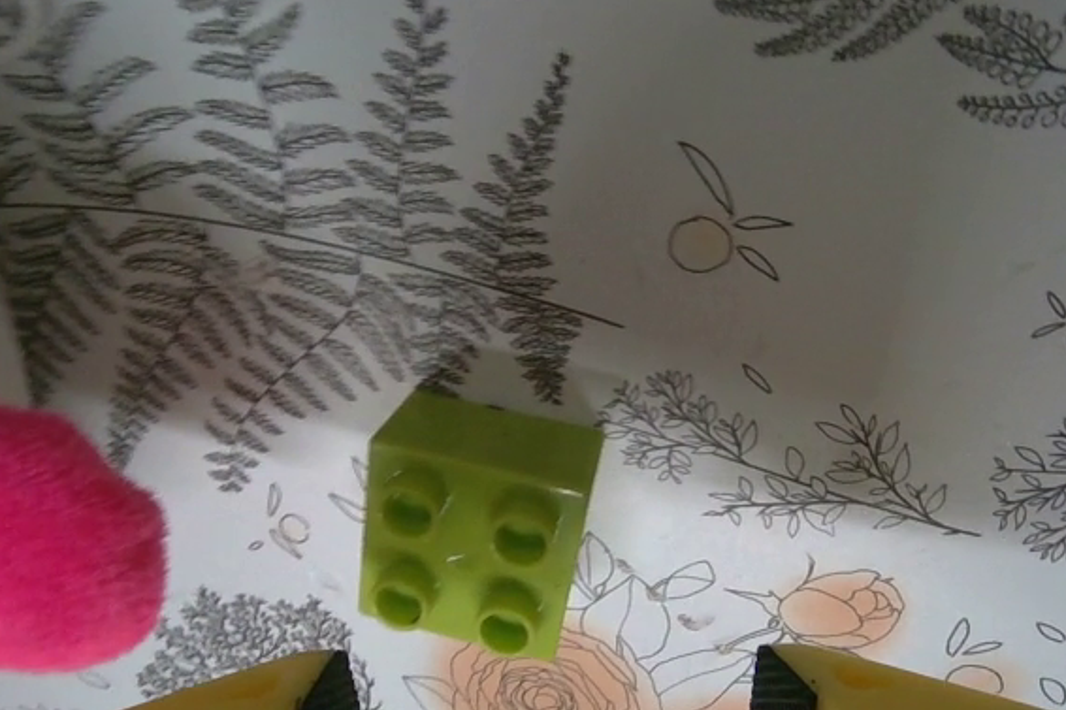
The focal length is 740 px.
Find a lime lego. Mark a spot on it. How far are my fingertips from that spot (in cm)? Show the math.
Where the fingertips would meet: pixel (555, 680), depth ≈ 9.3 cm
Lime lego: pixel (484, 547), depth ≈ 10.4 cm
Ahead = object depth − fingertip depth = 10.4 − 9.3 = 1.1 cm
Right of the fingertips ≈ -1.0 cm
Down from the fingertips ≈ -1.5 cm
Straight-line distance = √(ahead² + right² + down²) = √(1.1² + (-1.0)² + (-1.5)²) = 2.1 cm
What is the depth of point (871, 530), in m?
0.114
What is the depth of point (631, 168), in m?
0.099
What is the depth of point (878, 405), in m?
0.106
